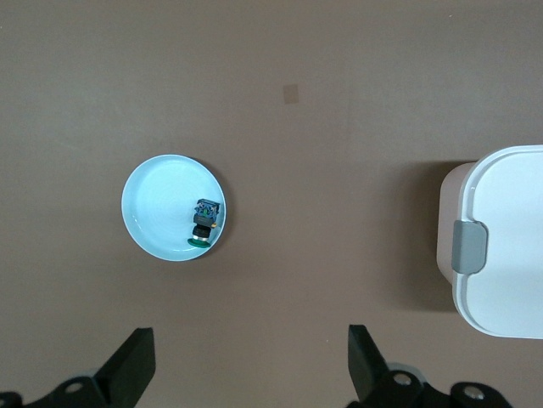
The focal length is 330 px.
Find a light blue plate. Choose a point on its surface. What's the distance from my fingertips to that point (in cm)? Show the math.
Where the fingertips would meet: at (253, 332), depth ≈ 16.4 cm
Light blue plate: at (163, 190), depth ≈ 57.2 cm
Ahead = object depth - fingertip depth = 57.2 - 16.4 = 40.8 cm
Right of the fingertips ≈ -18.3 cm
Down from the fingertips ≈ -9.2 cm
Total distance = sqrt(ahead^2 + right^2 + down^2) = sqrt(40.8^2 + (-18.3)^2 + (-9.2)^2) = 45.7 cm
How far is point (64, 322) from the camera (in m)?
0.633
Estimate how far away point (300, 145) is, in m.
0.540
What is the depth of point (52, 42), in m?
0.553
